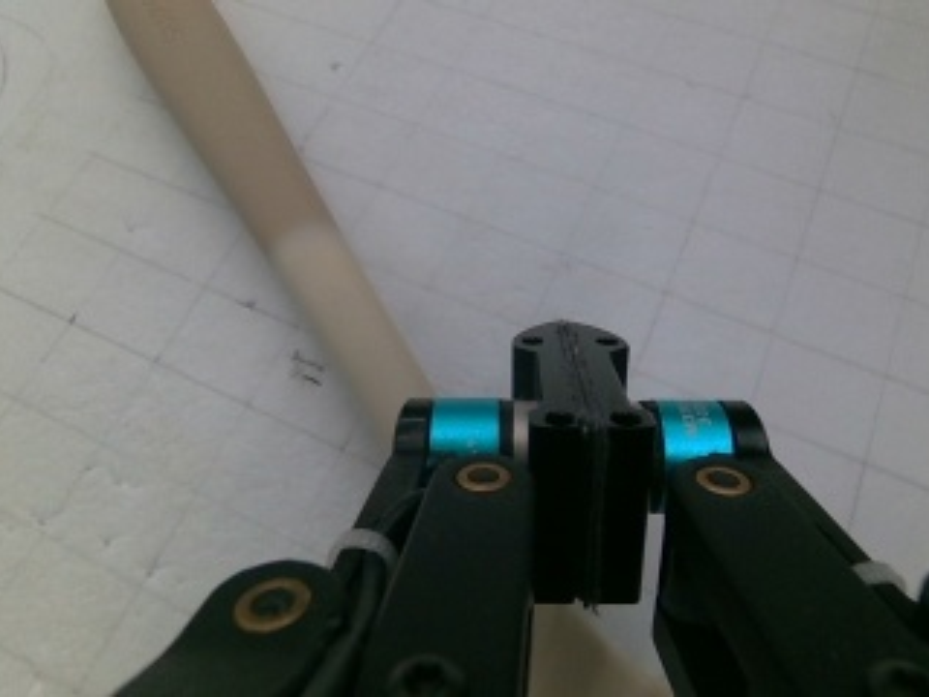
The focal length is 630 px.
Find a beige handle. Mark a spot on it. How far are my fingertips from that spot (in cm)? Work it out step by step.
Where the fingertips would meet: at (556, 390), depth ≈ 11.4 cm
Beige handle: at (178, 39), depth ≈ 16.0 cm
Ahead = object depth − fingertip depth = 16.0 − 11.4 = 4.6 cm
Right of the fingertips ≈ -9.3 cm
Down from the fingertips ≈ -8.7 cm
Straight-line distance = √(ahead² + right² + down²) = √(4.6² + (-9.3)² + (-8.7)²) = 13.5 cm
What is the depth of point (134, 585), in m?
0.12
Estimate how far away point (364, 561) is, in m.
0.06
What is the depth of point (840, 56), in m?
0.16
